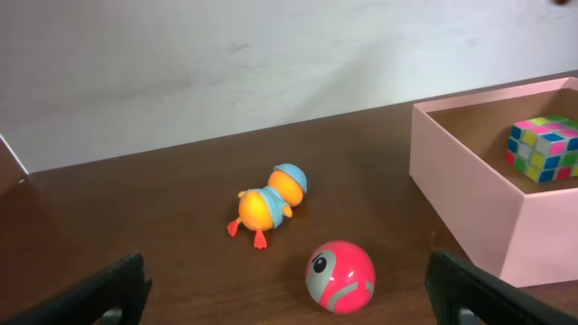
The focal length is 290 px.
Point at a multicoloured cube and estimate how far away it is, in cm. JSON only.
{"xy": [544, 149], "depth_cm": 32.2}
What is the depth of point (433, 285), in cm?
9.2
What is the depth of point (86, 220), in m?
0.445
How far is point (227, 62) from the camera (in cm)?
56.1
